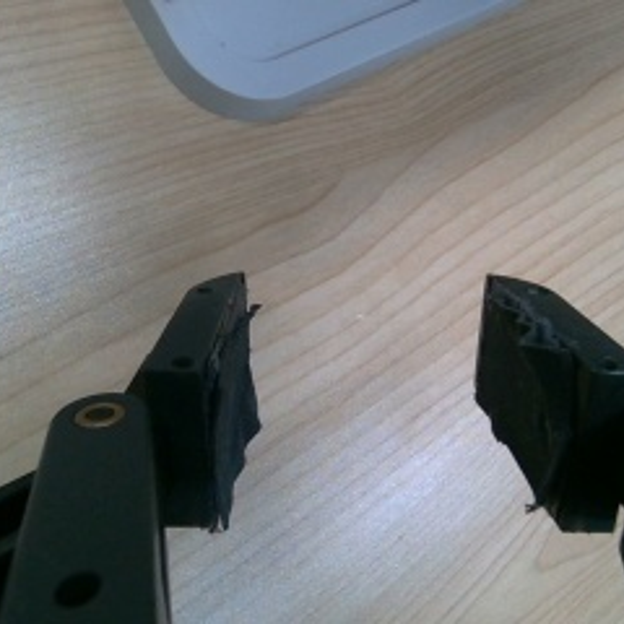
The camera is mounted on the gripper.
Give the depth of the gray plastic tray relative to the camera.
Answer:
130 millimeters
